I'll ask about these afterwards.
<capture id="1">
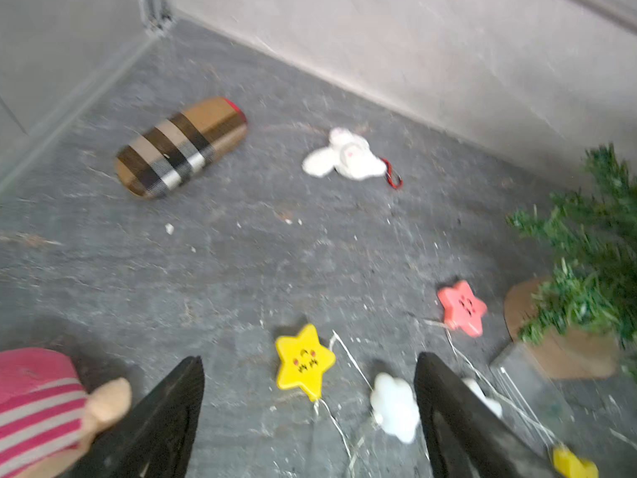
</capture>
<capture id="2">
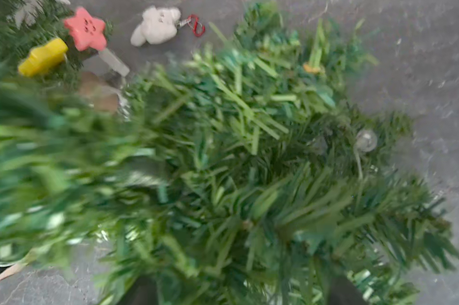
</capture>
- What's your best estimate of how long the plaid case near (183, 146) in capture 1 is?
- roughly 15.6 cm
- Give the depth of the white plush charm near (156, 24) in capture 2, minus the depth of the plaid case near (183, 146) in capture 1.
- 26.1 cm
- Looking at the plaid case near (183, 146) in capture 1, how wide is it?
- roughly 6.6 cm
